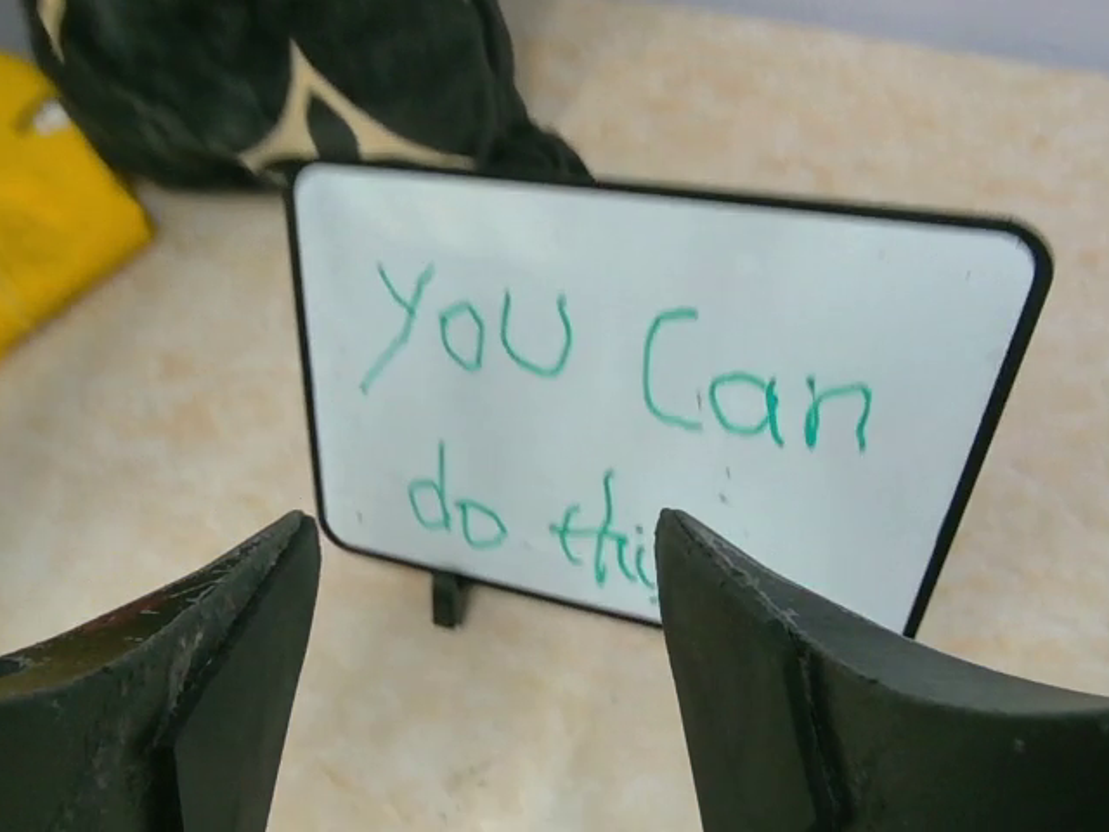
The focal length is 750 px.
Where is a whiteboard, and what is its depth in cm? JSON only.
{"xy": [602, 354], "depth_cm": 31.6}
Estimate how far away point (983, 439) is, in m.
0.28
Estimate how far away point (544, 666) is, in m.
0.40
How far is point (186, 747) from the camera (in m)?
0.08
